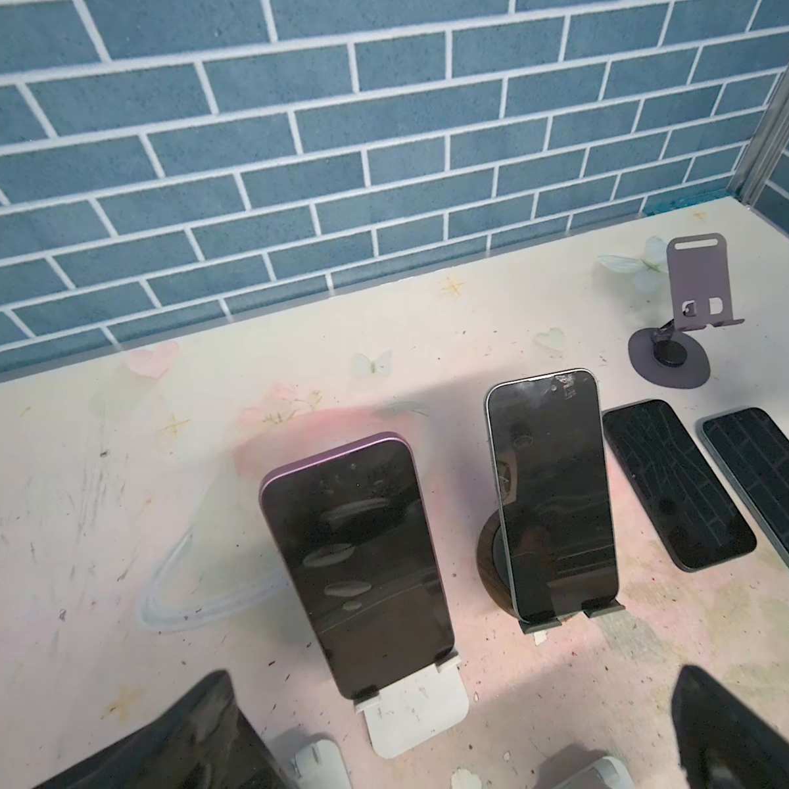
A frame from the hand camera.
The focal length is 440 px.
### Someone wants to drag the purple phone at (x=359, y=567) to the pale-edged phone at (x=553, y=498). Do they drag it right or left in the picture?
right

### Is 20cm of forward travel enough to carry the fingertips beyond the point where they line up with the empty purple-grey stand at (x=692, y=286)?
no

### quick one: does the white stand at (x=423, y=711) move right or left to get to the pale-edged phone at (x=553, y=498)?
right

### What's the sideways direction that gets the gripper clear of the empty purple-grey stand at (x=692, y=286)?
left

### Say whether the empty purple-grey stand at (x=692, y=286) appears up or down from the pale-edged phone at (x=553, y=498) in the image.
up

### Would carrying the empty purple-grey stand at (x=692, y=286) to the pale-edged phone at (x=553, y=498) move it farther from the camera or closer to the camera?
closer

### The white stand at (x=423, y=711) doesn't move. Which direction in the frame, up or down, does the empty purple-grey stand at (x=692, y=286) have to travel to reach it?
down

